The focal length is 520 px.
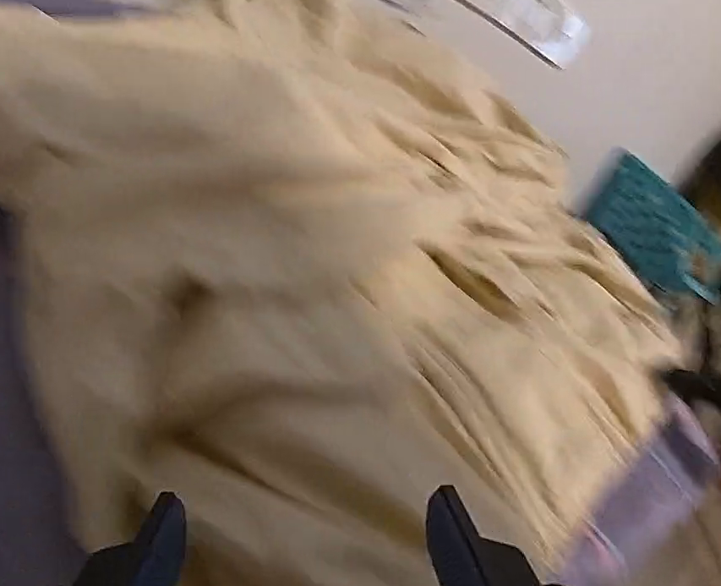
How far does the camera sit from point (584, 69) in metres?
0.72

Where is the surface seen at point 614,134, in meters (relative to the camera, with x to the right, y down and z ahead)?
(0.482, -0.314, 0.876)

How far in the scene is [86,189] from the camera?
0.18m

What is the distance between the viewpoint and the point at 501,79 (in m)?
0.67

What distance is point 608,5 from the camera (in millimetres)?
637

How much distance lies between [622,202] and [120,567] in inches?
42.03

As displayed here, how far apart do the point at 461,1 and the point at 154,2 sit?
0.35 m

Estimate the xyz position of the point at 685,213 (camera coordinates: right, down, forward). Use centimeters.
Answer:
(62.0, -17.3, 85.0)

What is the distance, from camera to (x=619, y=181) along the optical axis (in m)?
0.95

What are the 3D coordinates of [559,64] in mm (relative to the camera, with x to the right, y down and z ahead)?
(304, -351, 694)

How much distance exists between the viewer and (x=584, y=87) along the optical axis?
0.75 m

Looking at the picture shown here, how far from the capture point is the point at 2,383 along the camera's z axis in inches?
6.12

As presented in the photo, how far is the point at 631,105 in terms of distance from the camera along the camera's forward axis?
834 mm

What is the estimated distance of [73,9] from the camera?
360mm

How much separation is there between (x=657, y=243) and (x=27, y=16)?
1.01m
